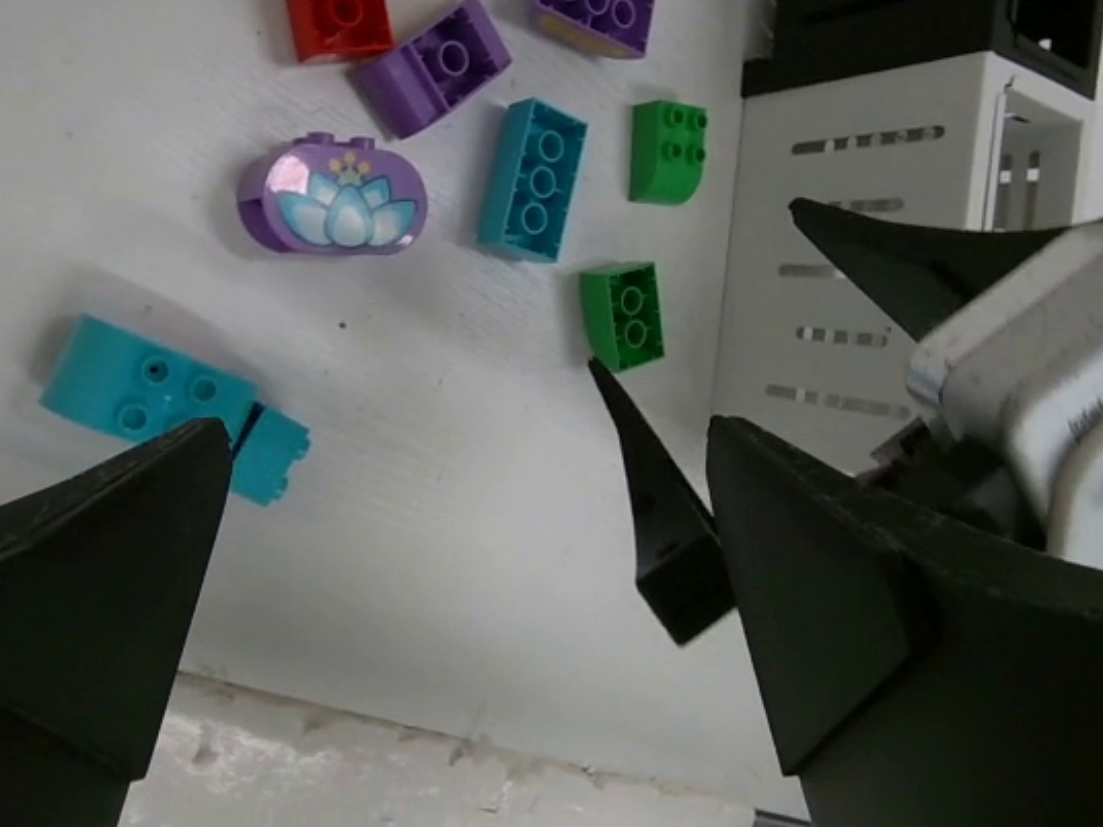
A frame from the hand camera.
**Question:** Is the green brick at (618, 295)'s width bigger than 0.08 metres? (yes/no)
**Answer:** no

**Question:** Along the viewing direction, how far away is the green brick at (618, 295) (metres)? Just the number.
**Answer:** 0.376

